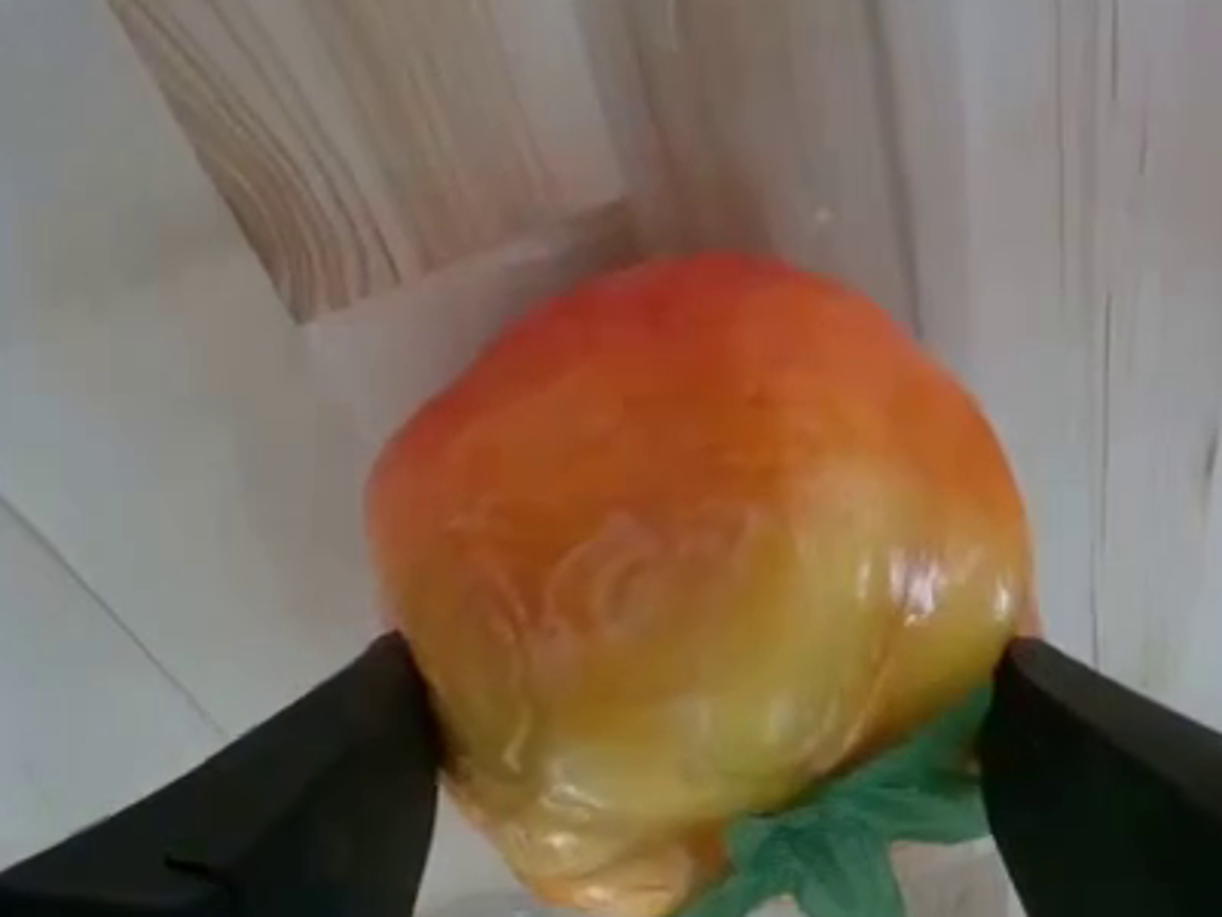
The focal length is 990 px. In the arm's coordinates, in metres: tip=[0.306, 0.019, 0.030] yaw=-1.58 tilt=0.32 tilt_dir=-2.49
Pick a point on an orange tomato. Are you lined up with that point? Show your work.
Orange tomato: at (688, 579)
Going straight down, the gripper lands at: (704, 681)
Error right in the picture ≈ -0.006 m
Error up in the picture ≈ 0.023 m
Picture right, in the arm's axes = (cos(yaw), sin(yaw)) = (cos(-1.58), sin(-1.58)) = (-0.009, -1.000)
Picture up, in the arm's axes = (-sin(yaw), cos(yaw)) = (1.000, -0.009)
Move = error right · picture right + error up · picture up = -0.006 · (-0.009, -1.000) + 0.023 · (1.000, -0.009) = (0.023, 0.006) m
Goal = tip + move = (0.306, 0.019) + (0.023, 0.006) = (0.329, 0.025) m
Distance to move = √(0.023² + 0.006²) = 0.024 m
Lined up (within 0.02 m)? 0.024 ≥ 0.02, so no
